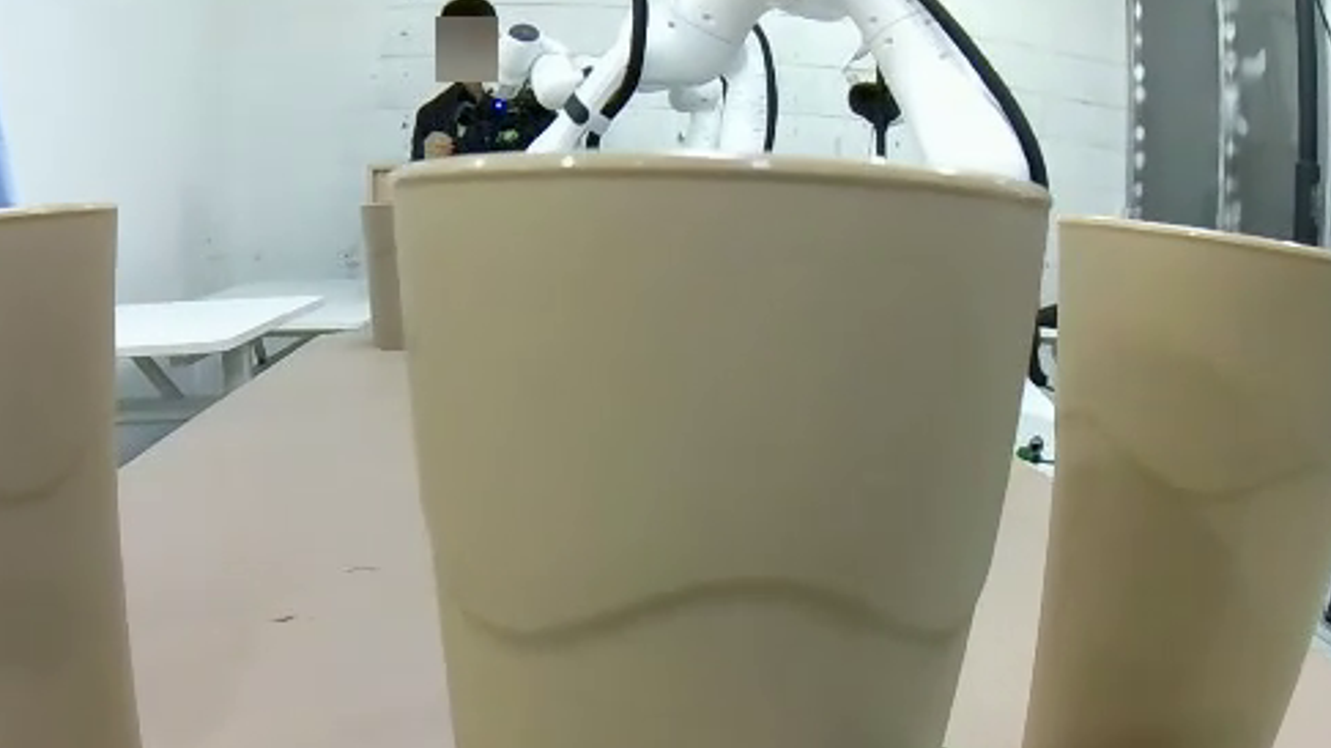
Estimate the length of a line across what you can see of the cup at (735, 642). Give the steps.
Actual span ≈ 6.5 cm
Endpoints: (445, 642), (965, 642)
Span in the image = 965 − 445 = 520 px
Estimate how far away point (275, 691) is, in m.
0.316
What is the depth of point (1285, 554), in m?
0.169
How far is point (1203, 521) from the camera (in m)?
0.175
